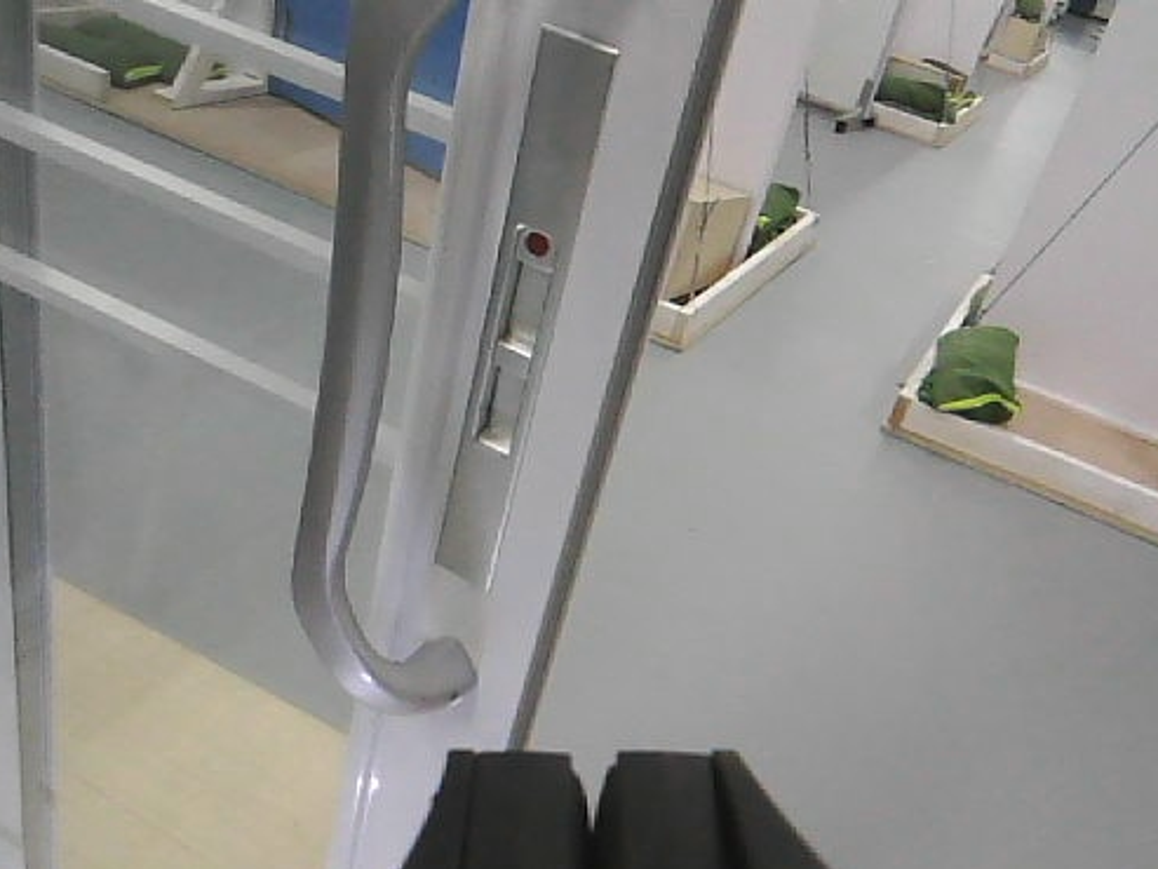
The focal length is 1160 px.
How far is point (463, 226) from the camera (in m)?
0.394
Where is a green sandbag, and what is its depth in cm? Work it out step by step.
Location: (973, 376)
Edges: (931, 368), (1012, 377)
Apparent size = √((1012 − 931)² + (377 − 368)²) = 81 px
True size ≈ 17.7 cm
Depth = focal length × true size ÷ apparent size = 1160 × 17.7 ÷ 81 = 253.5 cm
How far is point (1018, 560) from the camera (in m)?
2.260
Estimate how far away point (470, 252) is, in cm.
39.9
